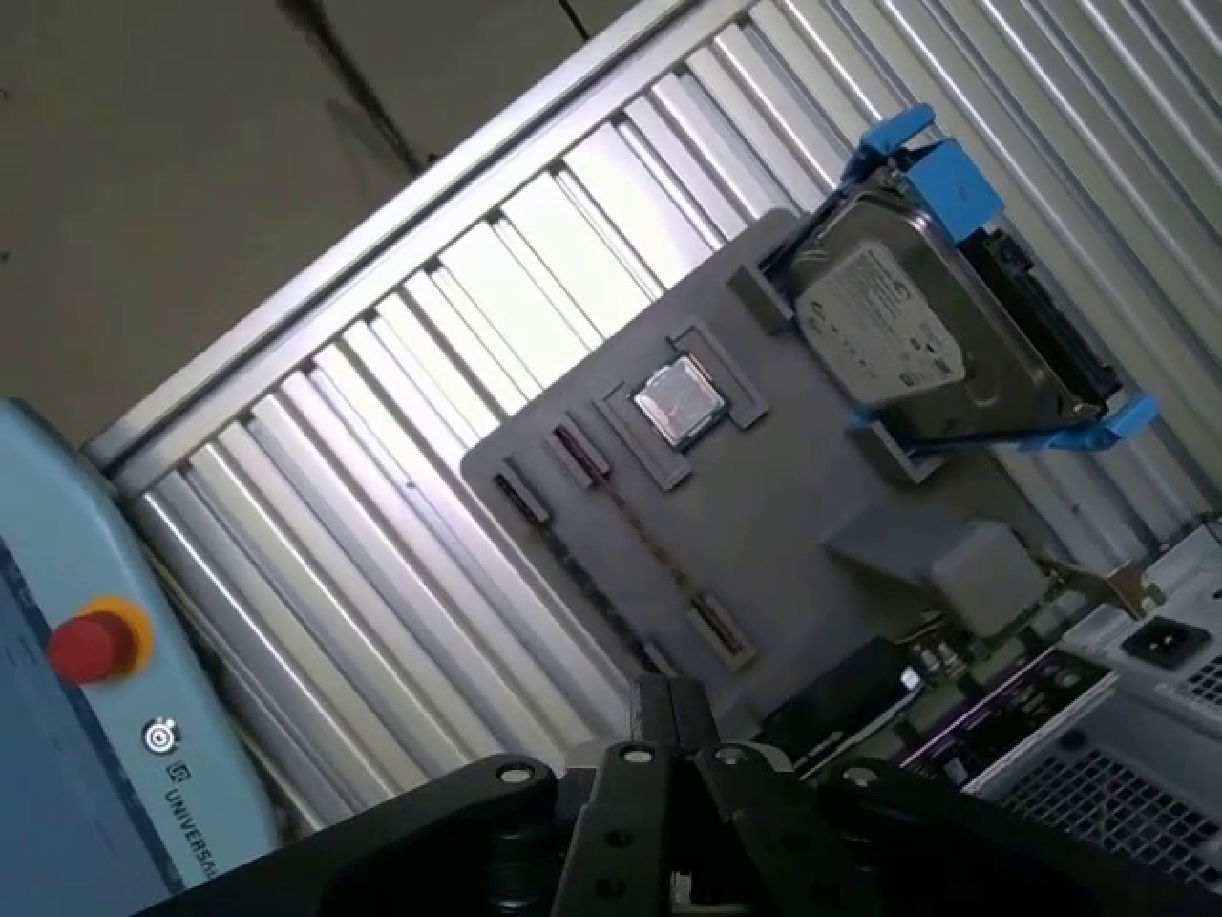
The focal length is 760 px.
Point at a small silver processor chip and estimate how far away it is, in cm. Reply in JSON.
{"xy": [680, 402], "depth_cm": 35.6}
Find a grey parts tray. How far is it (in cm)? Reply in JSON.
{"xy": [684, 472], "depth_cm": 35.9}
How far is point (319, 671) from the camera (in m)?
0.374
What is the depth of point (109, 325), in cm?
114.1
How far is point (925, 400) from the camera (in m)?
0.297
